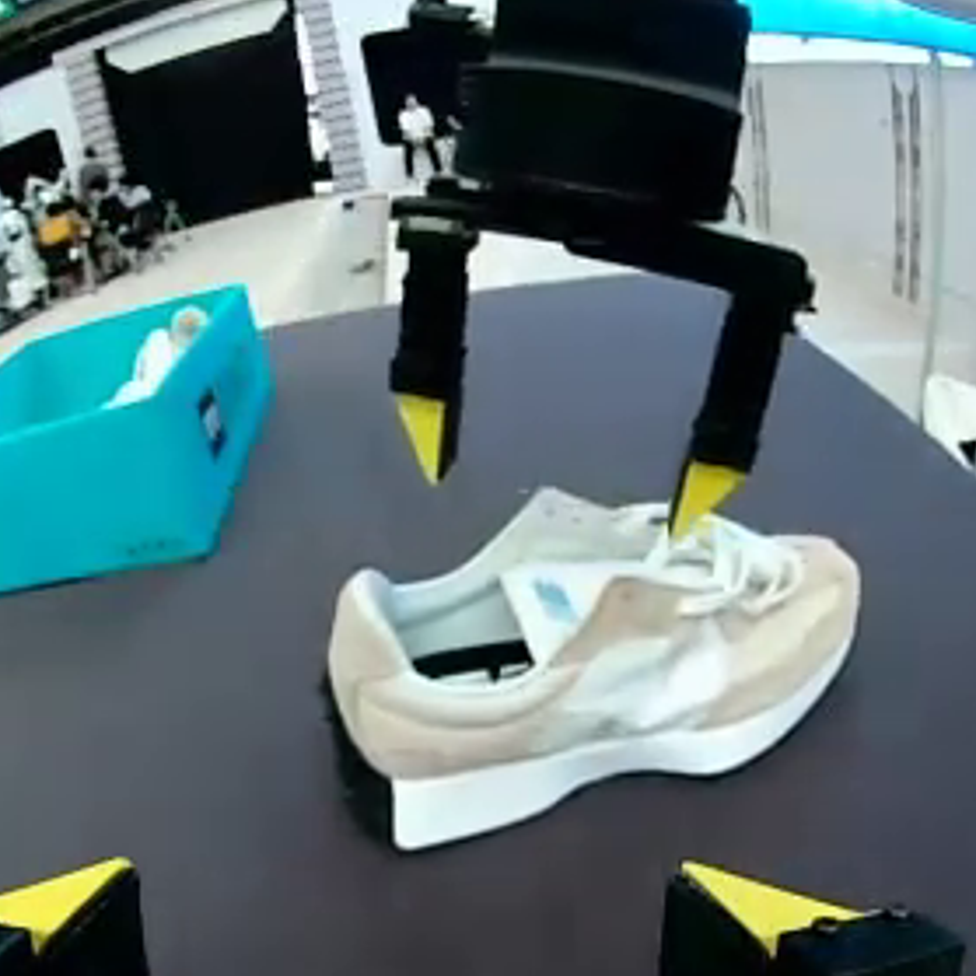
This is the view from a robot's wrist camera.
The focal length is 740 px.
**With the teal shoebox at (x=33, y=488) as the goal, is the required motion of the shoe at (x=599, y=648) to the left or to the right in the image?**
left

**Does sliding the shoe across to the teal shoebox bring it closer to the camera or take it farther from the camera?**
farther

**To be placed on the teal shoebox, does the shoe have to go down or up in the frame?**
up

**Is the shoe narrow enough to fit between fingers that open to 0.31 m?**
Yes

